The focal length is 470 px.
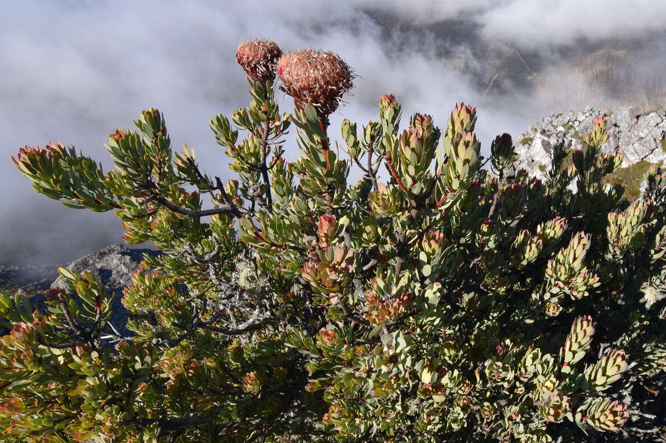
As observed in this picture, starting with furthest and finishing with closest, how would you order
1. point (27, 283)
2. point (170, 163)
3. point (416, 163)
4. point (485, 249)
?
point (27, 283) > point (485, 249) > point (170, 163) > point (416, 163)

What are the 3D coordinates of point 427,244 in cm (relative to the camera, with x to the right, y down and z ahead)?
(61, 14, 285)

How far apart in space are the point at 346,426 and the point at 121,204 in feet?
6.72

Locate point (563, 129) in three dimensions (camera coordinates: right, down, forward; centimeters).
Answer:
(2943, -1174, 5457)

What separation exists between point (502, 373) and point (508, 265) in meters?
1.09

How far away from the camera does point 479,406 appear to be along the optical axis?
11.4 feet

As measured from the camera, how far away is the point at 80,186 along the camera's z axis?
292 cm

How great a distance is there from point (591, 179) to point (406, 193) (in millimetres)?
3297

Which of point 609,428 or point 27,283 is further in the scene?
point 27,283

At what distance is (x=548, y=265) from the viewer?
12.2ft

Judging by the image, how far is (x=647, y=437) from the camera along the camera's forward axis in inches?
205

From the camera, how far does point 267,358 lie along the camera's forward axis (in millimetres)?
3603

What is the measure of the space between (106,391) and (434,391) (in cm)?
190

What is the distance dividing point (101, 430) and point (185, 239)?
1509 mm

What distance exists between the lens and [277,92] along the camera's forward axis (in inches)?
150

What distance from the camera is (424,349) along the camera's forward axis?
3.34 m

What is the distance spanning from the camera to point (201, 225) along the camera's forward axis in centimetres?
402

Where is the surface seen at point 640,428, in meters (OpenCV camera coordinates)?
(3.86, 2.61, 5.26)

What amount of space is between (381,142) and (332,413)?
1.87 metres

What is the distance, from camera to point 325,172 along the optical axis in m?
2.78

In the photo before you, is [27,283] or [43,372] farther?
[27,283]

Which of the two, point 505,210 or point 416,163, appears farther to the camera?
point 505,210

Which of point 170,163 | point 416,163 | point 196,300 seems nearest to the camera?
point 416,163
